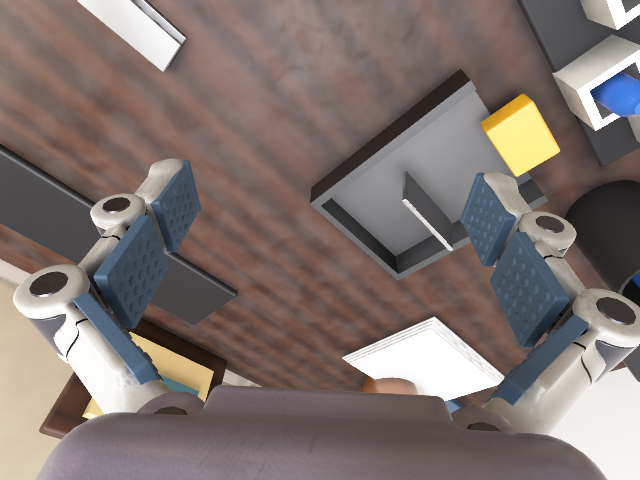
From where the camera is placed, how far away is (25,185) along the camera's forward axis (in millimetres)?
471

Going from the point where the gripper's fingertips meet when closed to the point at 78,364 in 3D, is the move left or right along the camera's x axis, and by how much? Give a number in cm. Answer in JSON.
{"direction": "left", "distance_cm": 5.7}

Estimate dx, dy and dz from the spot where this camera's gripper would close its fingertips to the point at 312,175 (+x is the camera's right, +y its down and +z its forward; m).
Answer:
(-0.014, -0.064, 0.317)

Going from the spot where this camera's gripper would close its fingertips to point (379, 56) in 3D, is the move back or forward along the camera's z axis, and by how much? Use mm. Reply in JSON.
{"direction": "forward", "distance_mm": 221}

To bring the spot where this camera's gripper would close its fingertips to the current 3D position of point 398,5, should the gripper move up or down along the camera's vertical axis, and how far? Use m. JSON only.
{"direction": "up", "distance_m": 0.200}

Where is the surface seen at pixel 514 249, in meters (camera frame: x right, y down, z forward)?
(0.057, 0.003, 0.103)

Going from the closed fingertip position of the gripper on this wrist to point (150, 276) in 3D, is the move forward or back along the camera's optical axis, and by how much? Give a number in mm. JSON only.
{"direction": "back", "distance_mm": 31}

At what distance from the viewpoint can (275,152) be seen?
0.44 metres

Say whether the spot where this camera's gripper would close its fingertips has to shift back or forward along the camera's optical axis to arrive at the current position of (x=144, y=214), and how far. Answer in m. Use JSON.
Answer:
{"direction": "back", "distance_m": 0.029}

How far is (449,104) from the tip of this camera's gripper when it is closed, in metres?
0.26

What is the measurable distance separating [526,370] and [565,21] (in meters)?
0.39

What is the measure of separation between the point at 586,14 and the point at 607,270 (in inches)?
10.48

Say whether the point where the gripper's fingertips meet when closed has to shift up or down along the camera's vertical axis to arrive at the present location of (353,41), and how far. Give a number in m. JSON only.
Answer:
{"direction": "up", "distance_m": 0.178}

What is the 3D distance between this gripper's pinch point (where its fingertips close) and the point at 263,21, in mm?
288

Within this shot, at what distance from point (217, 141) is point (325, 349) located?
1.569ft

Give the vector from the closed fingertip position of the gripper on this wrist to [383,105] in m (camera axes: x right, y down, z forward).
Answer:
(0.066, -0.130, 0.254)

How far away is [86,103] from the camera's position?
1.333 feet

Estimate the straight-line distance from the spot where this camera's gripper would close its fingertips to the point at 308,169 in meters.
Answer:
0.32

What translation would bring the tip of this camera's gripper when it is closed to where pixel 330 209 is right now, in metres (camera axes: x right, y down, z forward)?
(0.009, -0.019, 0.309)

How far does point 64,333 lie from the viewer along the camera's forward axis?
8.1cm
